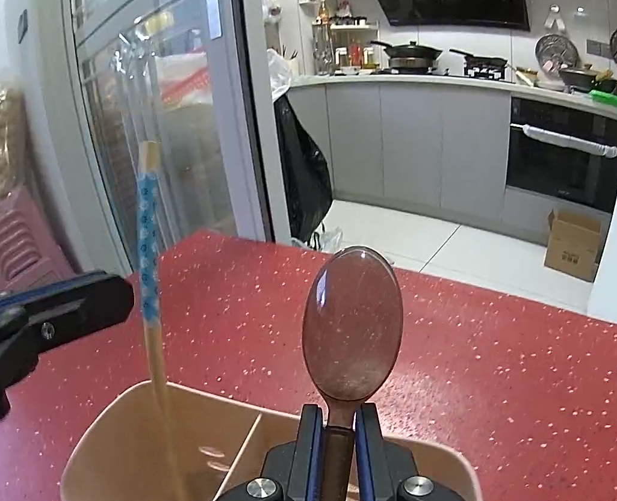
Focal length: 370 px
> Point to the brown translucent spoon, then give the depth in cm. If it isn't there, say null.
(352, 322), 11.2 cm
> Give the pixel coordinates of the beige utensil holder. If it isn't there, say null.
(153, 412)
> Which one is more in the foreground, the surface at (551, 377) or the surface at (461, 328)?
surface at (551, 377)
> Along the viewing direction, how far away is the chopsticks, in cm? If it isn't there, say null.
14.7
